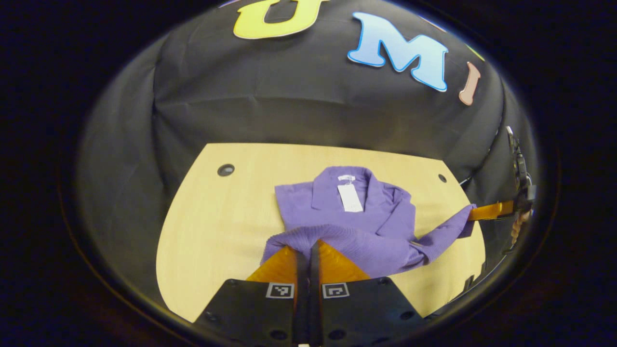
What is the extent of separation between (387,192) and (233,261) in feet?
1.570

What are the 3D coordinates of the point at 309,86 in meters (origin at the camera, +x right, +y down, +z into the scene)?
(0.003, -0.330, 0.427)

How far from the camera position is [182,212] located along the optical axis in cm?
30.8

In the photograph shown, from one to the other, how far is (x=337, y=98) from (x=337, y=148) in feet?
0.745

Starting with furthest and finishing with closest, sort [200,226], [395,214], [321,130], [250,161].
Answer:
[321,130]
[250,161]
[395,214]
[200,226]

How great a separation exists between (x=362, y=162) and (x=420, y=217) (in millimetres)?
312

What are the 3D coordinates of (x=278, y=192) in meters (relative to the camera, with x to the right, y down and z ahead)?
(-0.072, 0.048, 0.362)

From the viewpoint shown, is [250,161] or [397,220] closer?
[397,220]

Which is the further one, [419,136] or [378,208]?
[419,136]

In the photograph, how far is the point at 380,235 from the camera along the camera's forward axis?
0.305 metres

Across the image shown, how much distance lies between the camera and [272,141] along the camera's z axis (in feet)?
1.988

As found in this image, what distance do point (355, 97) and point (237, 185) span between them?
1.628 ft

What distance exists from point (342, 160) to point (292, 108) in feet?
0.917

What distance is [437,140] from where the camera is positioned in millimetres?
542

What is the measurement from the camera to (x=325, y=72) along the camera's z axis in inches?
14.99

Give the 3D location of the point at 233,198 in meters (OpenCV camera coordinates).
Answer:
(-0.203, 0.073, 0.373)

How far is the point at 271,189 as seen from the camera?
1.349 feet

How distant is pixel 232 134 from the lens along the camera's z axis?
1.907ft

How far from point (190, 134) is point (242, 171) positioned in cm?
47.3

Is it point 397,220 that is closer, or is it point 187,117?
point 397,220

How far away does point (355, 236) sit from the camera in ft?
0.489

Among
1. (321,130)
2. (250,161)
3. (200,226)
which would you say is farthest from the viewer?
(321,130)

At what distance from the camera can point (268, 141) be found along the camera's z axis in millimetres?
609
